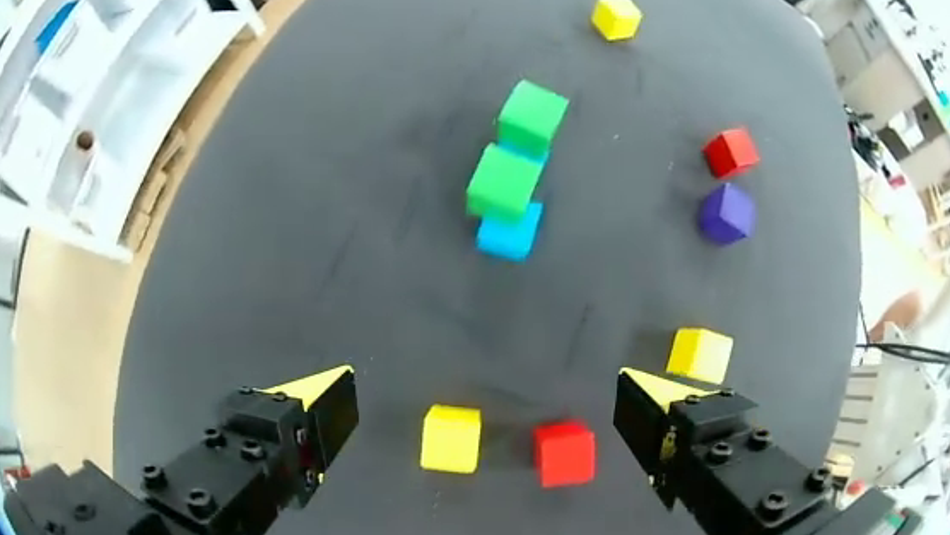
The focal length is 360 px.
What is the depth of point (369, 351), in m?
0.209
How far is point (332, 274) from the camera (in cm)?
22.0
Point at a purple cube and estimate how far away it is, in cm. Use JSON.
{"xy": [728, 212], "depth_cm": 20.9}
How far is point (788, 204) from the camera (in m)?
0.249
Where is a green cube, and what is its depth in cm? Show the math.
Location: (504, 182)
Edges: (474, 176), (531, 199)
Apparent size = sqrt((531 - 474)**2 + (199 - 176)**2) = 61 px
True size ~ 3.0 cm
Distance = focal length * true size / apparent size = 360 * 3.0 / 61 = 17.7 cm
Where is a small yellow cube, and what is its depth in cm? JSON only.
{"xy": [701, 352], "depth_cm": 18.6}
